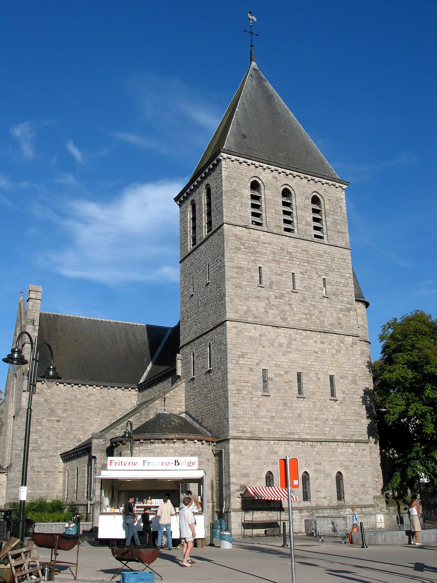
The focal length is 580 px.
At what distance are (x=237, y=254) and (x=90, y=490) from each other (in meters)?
13.8

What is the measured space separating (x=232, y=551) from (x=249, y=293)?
1247 centimetres

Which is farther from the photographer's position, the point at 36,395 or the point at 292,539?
the point at 36,395

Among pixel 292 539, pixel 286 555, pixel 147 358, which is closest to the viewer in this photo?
pixel 292 539

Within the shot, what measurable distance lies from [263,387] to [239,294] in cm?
437

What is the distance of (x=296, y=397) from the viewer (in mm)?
26641

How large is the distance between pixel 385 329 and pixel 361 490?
8.91 metres

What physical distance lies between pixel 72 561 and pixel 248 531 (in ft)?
34.6

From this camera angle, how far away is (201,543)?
731 inches

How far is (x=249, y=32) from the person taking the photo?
36281mm

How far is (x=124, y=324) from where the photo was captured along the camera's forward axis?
4103 cm

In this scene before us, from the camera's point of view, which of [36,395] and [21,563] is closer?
[21,563]

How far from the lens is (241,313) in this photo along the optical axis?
26609mm

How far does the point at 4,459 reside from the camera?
113 ft

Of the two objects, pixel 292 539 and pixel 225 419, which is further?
pixel 225 419

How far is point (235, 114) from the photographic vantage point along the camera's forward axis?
1252 inches

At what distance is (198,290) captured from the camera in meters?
29.8

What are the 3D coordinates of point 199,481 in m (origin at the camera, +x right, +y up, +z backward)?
(-0.65, -6.45, -19.73)

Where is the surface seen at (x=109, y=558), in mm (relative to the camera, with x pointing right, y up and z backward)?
(-2897, -7073, -15367)

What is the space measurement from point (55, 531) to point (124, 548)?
13187mm

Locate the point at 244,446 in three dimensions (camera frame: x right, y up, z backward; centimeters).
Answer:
(110, -657, -2466)

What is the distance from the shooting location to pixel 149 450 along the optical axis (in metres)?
24.5

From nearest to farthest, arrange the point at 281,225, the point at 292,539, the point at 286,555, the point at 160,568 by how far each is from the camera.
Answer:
1. the point at 292,539
2. the point at 160,568
3. the point at 286,555
4. the point at 281,225
